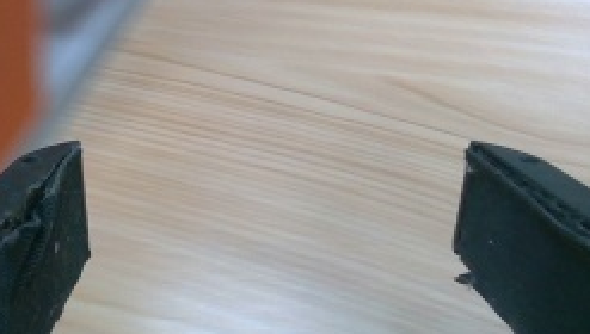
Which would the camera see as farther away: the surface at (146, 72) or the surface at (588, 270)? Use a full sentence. Between the surface at (588, 270) and the surface at (146, 72), the one that lies farther from the camera is the surface at (146, 72).
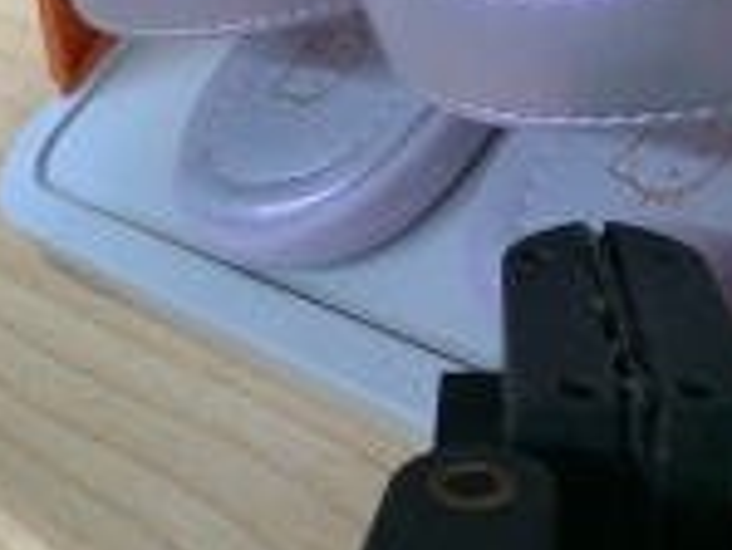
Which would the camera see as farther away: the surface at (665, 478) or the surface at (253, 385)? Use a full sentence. Between the surface at (253, 385) and the surface at (665, 478), the one that lies farther from the camera is the surface at (253, 385).
